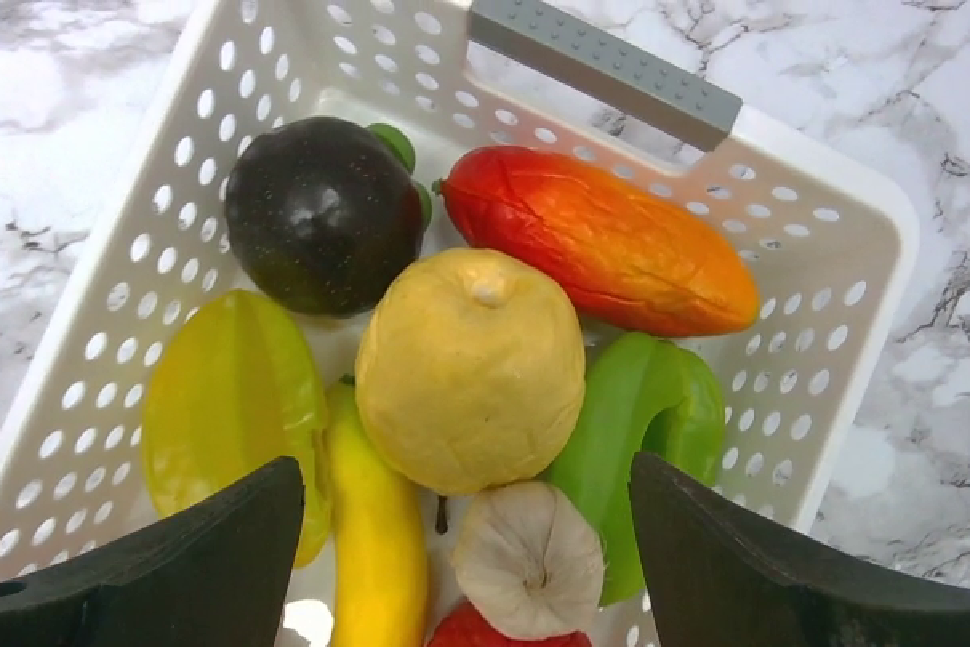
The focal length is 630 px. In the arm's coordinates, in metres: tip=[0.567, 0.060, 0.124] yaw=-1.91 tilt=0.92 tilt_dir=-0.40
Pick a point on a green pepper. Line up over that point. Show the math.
Green pepper: pixel (653, 396)
Going straight down, the gripper lands at: (460, 461)
Error right in the picture: about 0.065 m
Error up in the picture: about 0.019 m
Picture right, in the arm's axes = (cos(yaw), sin(yaw)) = (cos(-1.91), sin(-1.91)) = (-0.333, -0.943)
Picture up, in the arm's axes = (-sin(yaw), cos(yaw)) = (0.943, -0.333)
Move = error right * picture right + error up * picture up = 0.065 * (-0.333, -0.943) + 0.019 * (0.943, -0.333) = (-0.004, -0.068) m
Target = tip + move = (0.567, 0.060) + (-0.004, -0.068) = (0.563, -0.008) m
Length of the move = sqrt((-0.004)^2 + (-0.068)^2) = 0.068 m
Lined up to begin with (within 0.02 m)? 0.068 >= 0.02, so no
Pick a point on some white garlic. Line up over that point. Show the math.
White garlic: pixel (529, 567)
Going straight down, the gripper lands at: (460, 461)
Error right in the picture: about 0.020 m
Error up in the picture: about -0.031 m
Picture right, in the arm's axes = (cos(yaw), sin(yaw)) = (cos(-1.91), sin(-1.91)) = (-0.333, -0.943)
Picture up, in the arm's axes = (-sin(yaw), cos(yaw)) = (0.943, -0.333)
Move = error right * picture right + error up * picture up = 0.020 * (-0.333, -0.943) + (-0.031) * (0.943, -0.333) = (-0.036, -0.009) m
Target = tip + move = (0.567, 0.060) + (-0.036, -0.009) = (0.531, 0.051) m
Length of the move = sqrt((-0.036)^2 + (-0.009)^2) = 0.037 m
Lined up to begin with (within 0.02 m)? 0.037 >= 0.02, so no
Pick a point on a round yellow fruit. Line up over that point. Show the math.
Round yellow fruit: pixel (472, 345)
Going straight down, the gripper lands at: (460, 461)
Error right in the picture: about 0.004 m
Error up in the picture: about 0.032 m
Picture right, in the arm's axes = (cos(yaw), sin(yaw)) = (cos(-1.91), sin(-1.91)) = (-0.333, -0.943)
Picture up, in the arm's axes = (-sin(yaw), cos(yaw)) = (0.943, -0.333)
Move = error right * picture right + error up * picture up = 0.004 * (-0.333, -0.943) + 0.032 * (0.943, -0.333) = (0.029, -0.014) m
Target = tip + move = (0.567, 0.060) + (0.029, -0.014) = (0.596, 0.046) m
Length of the move = sqrt(0.029^2 + (-0.014)^2) = 0.032 m
Lined up to begin with (within 0.02 m)? 0.032 >= 0.02, so no
